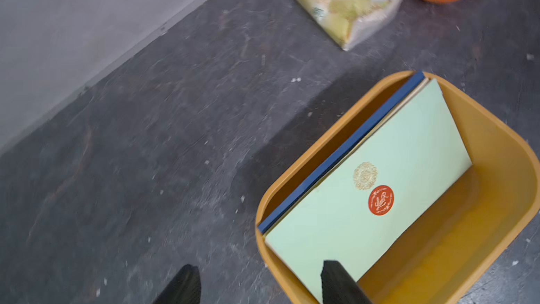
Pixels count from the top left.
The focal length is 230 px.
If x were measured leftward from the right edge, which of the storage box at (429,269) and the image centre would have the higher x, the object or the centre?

The centre.

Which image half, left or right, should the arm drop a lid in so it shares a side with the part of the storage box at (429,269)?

Right.

